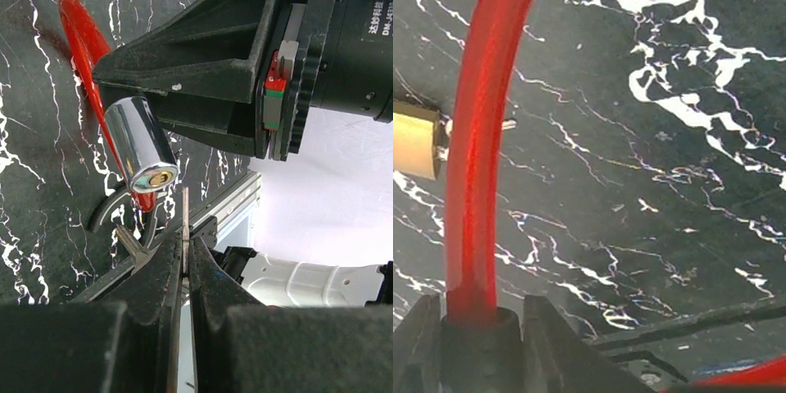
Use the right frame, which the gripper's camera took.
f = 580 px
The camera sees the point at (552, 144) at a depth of 33.2 cm.
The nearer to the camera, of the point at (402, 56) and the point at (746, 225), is the point at (402, 56).
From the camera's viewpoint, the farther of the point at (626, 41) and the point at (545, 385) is the point at (626, 41).
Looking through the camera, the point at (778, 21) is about 25.2 cm away.
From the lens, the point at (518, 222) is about 40.3 cm away.
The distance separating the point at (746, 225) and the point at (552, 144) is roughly 12.9 cm.
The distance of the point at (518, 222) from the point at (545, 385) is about 31.2 cm.
